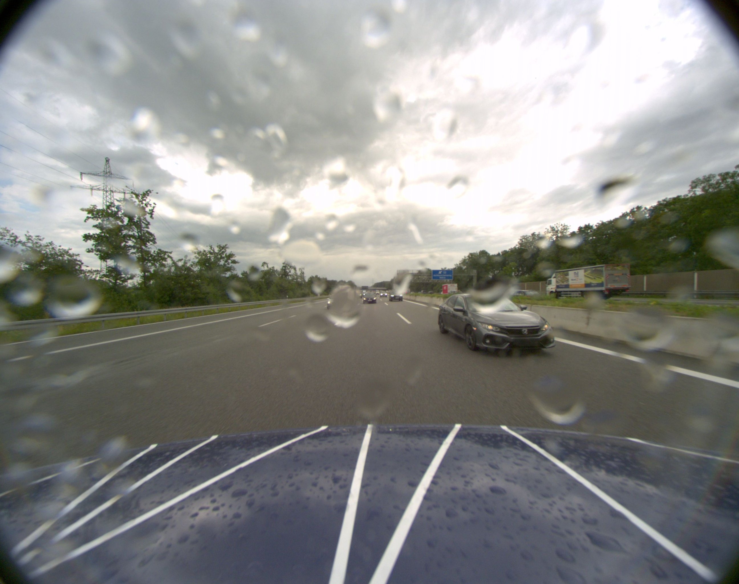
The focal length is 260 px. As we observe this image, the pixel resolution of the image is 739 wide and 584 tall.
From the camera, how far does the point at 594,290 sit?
95.7 feet

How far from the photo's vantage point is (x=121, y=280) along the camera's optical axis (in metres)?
24.0

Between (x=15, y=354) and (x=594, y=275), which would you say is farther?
(x=594, y=275)

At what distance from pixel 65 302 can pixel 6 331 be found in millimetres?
9097

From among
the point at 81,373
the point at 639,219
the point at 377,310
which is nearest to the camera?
the point at 81,373

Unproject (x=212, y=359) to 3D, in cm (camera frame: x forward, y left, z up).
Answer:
(687, 419, -170)

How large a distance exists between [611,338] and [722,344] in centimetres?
229

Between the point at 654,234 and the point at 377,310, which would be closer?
the point at 377,310

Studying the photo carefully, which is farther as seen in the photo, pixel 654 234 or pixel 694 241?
pixel 654 234

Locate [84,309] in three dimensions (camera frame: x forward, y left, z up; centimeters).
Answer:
(1811, 2000, -105)

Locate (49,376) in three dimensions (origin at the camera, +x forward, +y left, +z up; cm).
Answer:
(577, 716, -180)

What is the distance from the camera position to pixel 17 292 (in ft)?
76.4

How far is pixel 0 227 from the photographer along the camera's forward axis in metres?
23.3

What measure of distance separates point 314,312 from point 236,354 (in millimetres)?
15215

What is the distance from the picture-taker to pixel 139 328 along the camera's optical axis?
47.1 ft

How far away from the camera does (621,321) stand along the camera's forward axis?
698 cm

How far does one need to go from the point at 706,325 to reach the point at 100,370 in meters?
13.6

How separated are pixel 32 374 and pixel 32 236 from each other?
31.5 meters

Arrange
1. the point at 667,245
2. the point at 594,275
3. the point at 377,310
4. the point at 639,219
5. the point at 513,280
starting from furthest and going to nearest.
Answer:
1. the point at 513,280
2. the point at 639,219
3. the point at 667,245
4. the point at 594,275
5. the point at 377,310

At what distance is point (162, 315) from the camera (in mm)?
20607

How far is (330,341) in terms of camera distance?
8.75 metres

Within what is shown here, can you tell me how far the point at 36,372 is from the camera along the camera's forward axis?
19.9 feet

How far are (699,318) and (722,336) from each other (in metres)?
2.09
